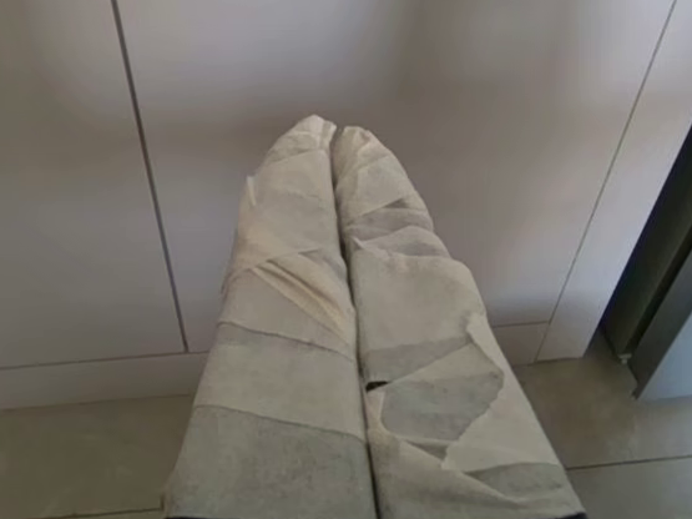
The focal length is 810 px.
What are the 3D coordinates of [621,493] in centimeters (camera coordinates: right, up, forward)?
(32.6, -27.8, 103.2)

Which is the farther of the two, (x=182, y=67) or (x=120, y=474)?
(x=120, y=474)

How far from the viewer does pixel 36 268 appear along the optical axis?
0.81 metres

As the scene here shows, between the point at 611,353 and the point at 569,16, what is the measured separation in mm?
589

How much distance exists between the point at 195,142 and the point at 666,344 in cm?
60.9

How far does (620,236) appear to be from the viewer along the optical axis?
0.94 metres

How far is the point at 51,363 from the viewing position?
951mm

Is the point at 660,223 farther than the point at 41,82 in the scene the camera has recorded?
Yes

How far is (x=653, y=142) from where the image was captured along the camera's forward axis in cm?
82.3

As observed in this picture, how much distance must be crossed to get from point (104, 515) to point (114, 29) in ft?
2.00

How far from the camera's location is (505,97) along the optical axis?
2.406 ft

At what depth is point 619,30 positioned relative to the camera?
0.70 meters

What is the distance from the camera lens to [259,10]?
615 millimetres

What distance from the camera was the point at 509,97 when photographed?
73.5 centimetres

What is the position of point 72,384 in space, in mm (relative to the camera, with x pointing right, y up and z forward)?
(-341, -156, 994)

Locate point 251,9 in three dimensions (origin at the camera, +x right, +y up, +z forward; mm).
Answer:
(-73, 193, 611)

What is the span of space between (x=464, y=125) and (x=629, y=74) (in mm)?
150

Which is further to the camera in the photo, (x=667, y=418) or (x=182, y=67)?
(x=667, y=418)

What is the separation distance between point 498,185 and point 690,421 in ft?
1.56

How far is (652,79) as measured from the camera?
2.462 feet

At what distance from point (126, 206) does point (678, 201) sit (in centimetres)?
58.1
